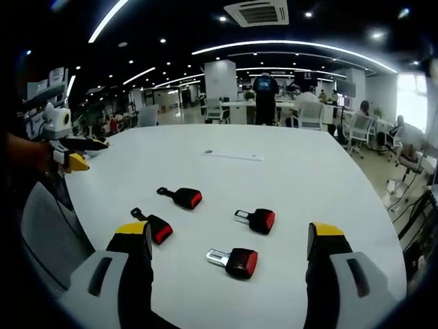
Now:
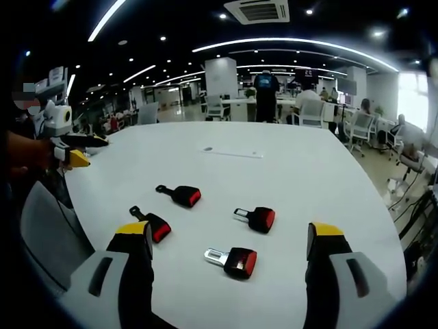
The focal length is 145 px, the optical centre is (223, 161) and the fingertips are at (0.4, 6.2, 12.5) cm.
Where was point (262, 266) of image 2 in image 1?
[263, 266]
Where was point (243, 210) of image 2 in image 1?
[243, 212]
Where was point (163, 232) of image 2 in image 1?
[165, 233]
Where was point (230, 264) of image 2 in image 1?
[231, 264]
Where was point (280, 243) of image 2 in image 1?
[281, 244]
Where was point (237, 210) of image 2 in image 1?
[237, 211]
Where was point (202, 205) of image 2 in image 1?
[203, 207]
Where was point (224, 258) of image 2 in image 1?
[226, 258]
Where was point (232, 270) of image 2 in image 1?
[233, 270]
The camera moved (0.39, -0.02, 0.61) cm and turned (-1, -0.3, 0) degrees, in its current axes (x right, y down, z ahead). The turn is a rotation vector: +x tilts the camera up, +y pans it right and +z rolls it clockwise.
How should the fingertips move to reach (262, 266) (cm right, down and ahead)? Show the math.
Match in image 1: (263, 266)
Lens distortion: too large to triangulate
Estimated depth ≈ 20.1 cm
Right of the camera ≈ 6.9 cm
Down from the camera ≈ 18.6 cm
Offset = (right, down, depth) - fingertips = (6.9, 18.6, 20.1) - (0.4, 6.2, 12.5) = (6.5, 12.4, 7.6) cm
Between the fingers? no
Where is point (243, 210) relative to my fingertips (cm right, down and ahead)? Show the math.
Match in image 1: (243, 212)
Lens distortion: small
Corrected for the turn = (243, 212) rotated by (1, 0.3, 0) degrees = (244, 209)
Parallax in x = 244 - 243 = 1 px, too small to triangulate
Estimated depth ≈ 32.0 cm
Right of the camera ≈ 4.6 cm
Down from the camera ≈ 11.4 cm
Offset = (right, down, depth) - fingertips = (4.6, 11.4, 32.0) - (0.4, 6.2, 12.5) = (4.2, 5.2, 19.5) cm
Between the fingers? no
